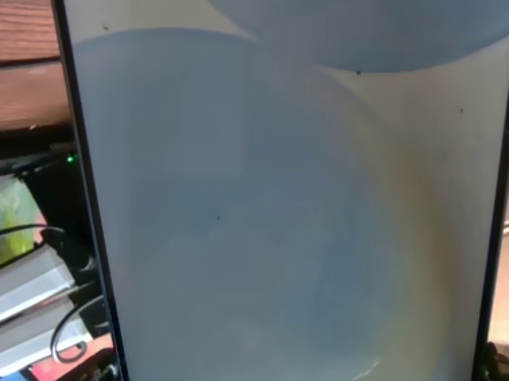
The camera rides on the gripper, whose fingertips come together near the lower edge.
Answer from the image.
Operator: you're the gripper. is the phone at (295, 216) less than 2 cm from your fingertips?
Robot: No
